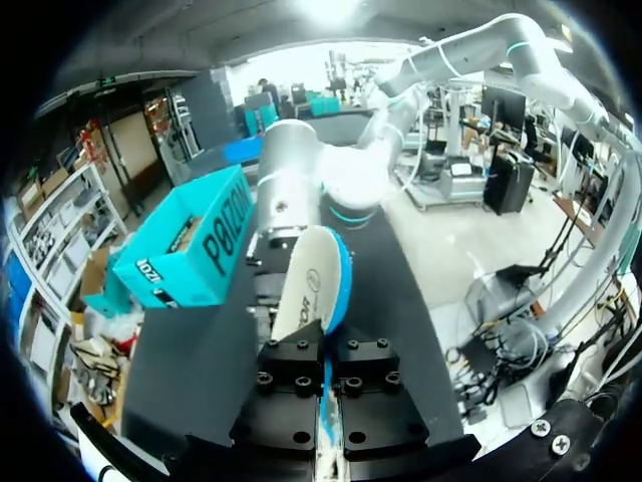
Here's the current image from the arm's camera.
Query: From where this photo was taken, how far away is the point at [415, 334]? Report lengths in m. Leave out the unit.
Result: 0.310
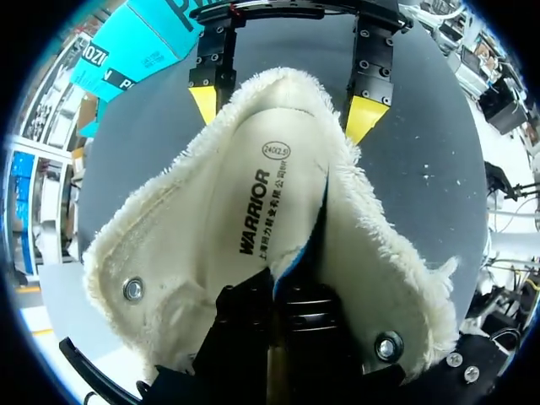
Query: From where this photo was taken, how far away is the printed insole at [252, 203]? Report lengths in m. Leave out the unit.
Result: 0.097
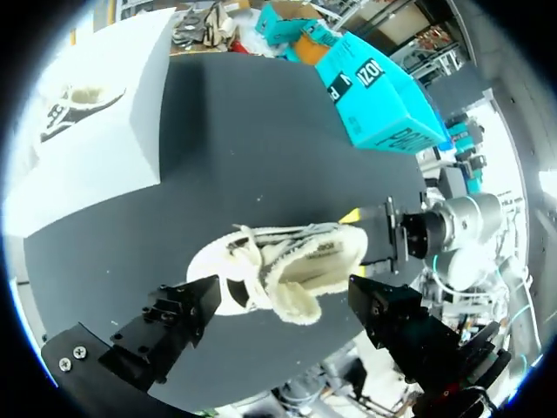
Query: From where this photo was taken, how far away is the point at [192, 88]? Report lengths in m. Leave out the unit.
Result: 0.246
